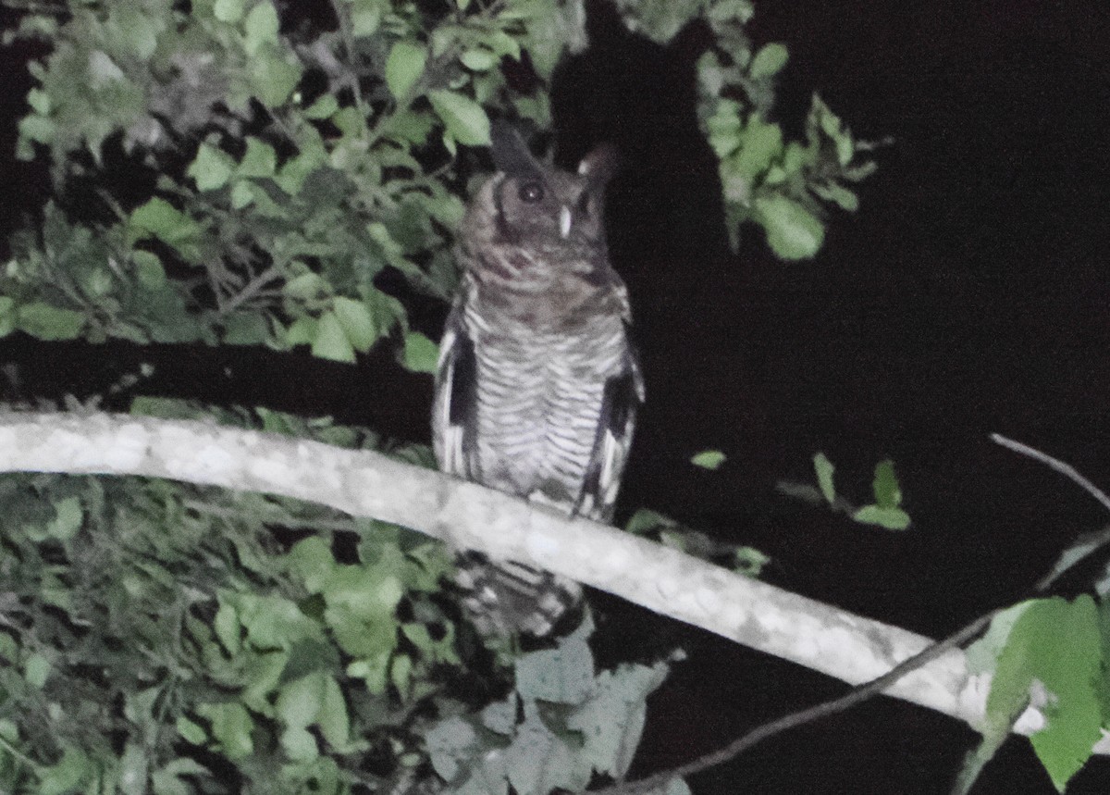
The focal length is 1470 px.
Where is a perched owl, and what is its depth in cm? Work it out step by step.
Pixel: (534, 366)
Endpoints: (521, 139), (525, 632)
Size in the image = √((525 − 521)² + (632 − 139)²) = 493 px
Physical size ≈ 42.0 cm
Depth = focal length × physical size ÷ size in the image = 1470 × 42.0 ÷ 493 = 125.2 cm
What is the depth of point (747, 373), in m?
1.386
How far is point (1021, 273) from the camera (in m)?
1.344
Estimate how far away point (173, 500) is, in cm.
119.4
